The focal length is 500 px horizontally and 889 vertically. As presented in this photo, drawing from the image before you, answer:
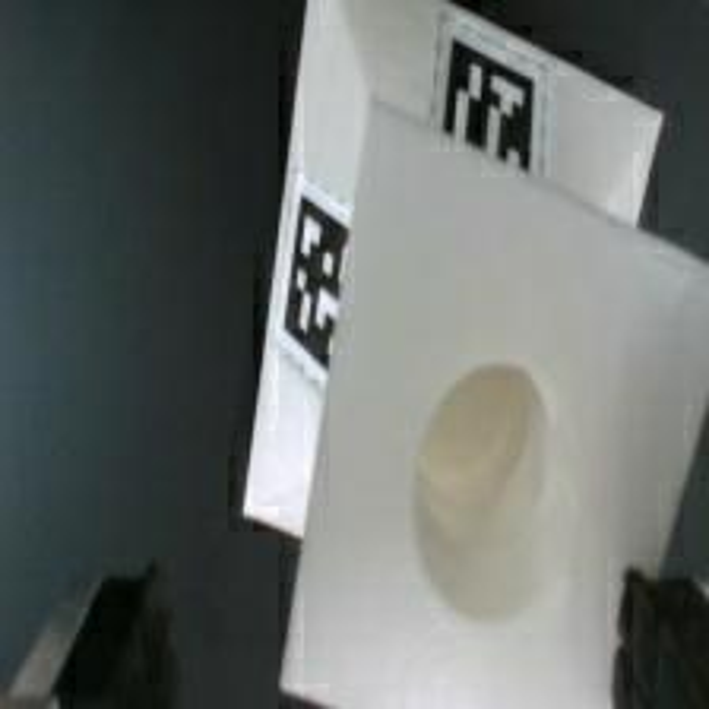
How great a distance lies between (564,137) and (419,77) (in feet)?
0.12

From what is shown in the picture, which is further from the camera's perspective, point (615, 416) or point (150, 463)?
point (150, 463)

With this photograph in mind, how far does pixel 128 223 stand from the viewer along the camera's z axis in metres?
0.14

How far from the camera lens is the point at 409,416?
7.6cm

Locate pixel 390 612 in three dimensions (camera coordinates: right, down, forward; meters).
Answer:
(0.005, 0.024, 0.081)

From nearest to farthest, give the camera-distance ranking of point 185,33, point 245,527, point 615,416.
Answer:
point 615,416 < point 185,33 < point 245,527

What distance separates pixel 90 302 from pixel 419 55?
9.6cm

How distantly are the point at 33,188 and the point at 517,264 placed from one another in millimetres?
126

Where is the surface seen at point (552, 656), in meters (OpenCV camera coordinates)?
(0.032, 0.029, 0.083)

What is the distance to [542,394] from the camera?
0.08 m

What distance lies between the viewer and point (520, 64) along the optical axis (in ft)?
0.38

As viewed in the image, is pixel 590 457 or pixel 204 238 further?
pixel 204 238

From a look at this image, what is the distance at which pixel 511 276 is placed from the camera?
7.3 cm

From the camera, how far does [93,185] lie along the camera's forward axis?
5.23 inches

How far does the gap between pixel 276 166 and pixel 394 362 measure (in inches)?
2.74

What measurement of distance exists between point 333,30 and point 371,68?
11 mm

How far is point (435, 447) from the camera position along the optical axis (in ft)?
0.35

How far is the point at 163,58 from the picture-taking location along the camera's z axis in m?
0.13

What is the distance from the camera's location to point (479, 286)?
0.239 ft

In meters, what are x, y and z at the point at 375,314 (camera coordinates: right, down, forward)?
(0.002, -0.003, 0.074)

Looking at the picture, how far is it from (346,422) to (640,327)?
44 millimetres

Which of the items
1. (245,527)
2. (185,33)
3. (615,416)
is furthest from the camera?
(245,527)

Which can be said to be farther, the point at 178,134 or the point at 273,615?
the point at 273,615
